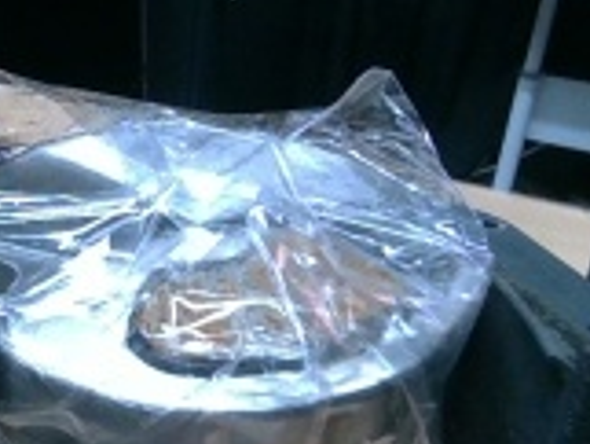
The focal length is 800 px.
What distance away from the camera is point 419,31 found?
2154 mm

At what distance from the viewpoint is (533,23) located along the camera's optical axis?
6.563 ft

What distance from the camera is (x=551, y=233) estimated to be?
480 millimetres

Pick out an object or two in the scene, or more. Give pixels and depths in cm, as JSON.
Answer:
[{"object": "jar", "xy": [199, 361], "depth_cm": 6.7}]

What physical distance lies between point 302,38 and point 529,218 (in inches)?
74.05

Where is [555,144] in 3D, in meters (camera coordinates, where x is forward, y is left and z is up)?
(1.930, -0.557, 0.173)

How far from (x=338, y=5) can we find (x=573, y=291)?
2224mm

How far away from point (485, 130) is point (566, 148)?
0.778ft

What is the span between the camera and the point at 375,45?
7.302 ft

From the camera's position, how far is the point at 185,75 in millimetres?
1734

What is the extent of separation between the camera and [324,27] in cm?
226.2

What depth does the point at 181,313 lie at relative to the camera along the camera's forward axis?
2.80 inches

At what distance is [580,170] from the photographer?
1.929m

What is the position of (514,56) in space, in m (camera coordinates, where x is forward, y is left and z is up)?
(2.050, -0.507, 0.395)

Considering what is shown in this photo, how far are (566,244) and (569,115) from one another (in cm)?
138.6
